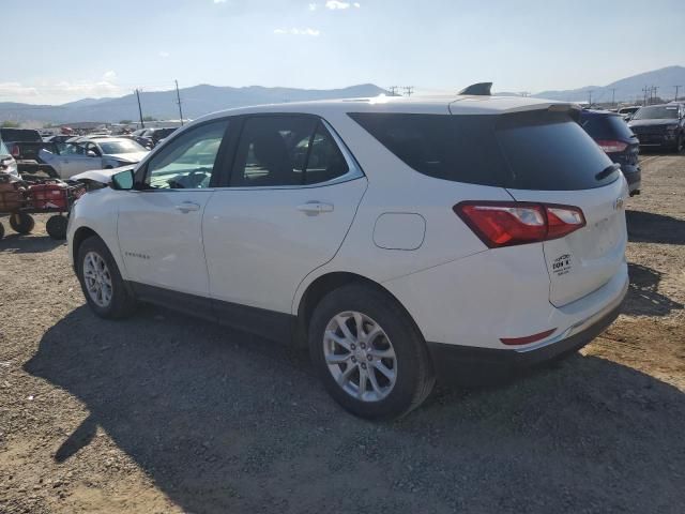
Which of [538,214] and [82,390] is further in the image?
[82,390]

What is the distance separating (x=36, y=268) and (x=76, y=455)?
5.07 meters

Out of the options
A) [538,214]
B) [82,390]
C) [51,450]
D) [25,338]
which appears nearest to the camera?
[538,214]

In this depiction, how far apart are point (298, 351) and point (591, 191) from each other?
2429mm

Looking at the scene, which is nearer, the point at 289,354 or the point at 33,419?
the point at 33,419

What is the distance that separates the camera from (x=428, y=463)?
9.66 feet

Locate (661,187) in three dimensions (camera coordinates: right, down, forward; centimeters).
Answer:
(689, -149, 1211)

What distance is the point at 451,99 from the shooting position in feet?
10.7

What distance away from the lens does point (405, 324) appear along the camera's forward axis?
298 cm

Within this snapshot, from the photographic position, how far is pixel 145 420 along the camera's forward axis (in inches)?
137

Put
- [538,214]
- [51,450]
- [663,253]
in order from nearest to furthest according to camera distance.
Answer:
[538,214] < [51,450] < [663,253]

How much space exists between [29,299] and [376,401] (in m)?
4.51

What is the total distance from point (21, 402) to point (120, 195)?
1797 millimetres

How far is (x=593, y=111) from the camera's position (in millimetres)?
9031

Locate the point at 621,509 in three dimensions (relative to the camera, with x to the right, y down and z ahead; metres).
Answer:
(1.26, 1.14, 2.53)

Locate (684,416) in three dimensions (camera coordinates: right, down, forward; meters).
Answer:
(1.96, 0.91, 3.22)

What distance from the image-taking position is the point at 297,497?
108 inches

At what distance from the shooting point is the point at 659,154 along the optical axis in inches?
805

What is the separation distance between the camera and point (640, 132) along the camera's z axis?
20.4 m

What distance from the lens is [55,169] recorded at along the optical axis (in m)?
16.1

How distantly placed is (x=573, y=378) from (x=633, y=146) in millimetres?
6302

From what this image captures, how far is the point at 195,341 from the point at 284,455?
6.18 ft

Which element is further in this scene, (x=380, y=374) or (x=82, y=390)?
(x=82, y=390)
